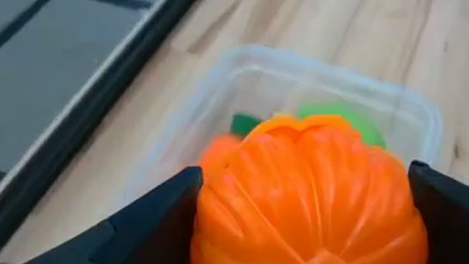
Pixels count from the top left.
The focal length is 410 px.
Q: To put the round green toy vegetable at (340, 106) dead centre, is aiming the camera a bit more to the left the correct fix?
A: No.
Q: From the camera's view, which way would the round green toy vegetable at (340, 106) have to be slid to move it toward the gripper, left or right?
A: Left.
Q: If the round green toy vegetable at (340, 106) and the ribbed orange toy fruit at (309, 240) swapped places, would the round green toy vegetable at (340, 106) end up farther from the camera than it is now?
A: No.
